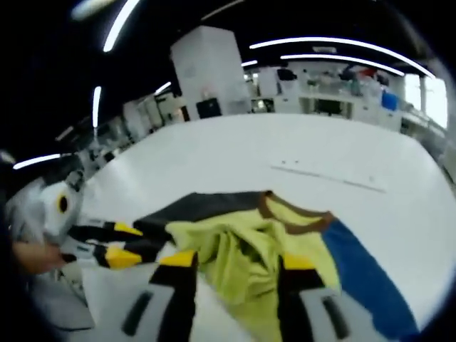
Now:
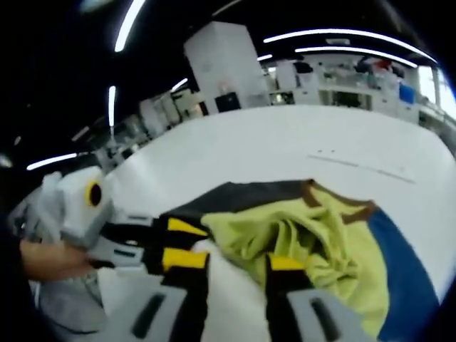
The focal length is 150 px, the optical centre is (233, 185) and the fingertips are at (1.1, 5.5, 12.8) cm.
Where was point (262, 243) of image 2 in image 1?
[209, 251]
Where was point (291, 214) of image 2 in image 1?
[231, 226]
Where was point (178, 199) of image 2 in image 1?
[153, 205]
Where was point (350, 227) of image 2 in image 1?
[302, 238]
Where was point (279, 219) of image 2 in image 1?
[222, 231]
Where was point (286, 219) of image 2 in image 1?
[227, 230]
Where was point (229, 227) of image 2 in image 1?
[187, 235]
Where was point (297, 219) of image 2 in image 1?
[235, 231]
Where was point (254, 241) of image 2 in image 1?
[202, 249]
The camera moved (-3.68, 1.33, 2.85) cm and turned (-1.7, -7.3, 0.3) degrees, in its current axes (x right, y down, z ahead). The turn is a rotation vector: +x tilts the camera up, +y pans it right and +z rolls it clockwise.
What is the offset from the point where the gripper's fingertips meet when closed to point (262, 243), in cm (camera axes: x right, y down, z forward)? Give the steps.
Same point in image 1: (209, 251)
Lens distortion: too large to triangulate
Depth ≈ 15.3 cm
Right of the camera ≈ 3.1 cm
Down from the camera ≈ 6.4 cm
From the fingertips = (right, down, depth) - fingertips = (3.1, 6.4, 15.3) - (1.1, 5.5, 12.8) = (2.0, 0.9, 2.5) cm
If I closed now, would that point be between the fingertips? no
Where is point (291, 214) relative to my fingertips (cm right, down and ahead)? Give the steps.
Same point in image 1: (231, 226)
Lens distortion: too large to triangulate
Depth ≈ 13.9 cm
Right of the camera ≈ 5.7 cm
Down from the camera ≈ 2.9 cm
From the fingertips = (right, down, depth) - fingertips = (5.7, 2.9, 13.9) - (1.1, 5.5, 12.8) = (4.6, -2.6, 1.1) cm
If I closed now, would that point be between the fingertips? no
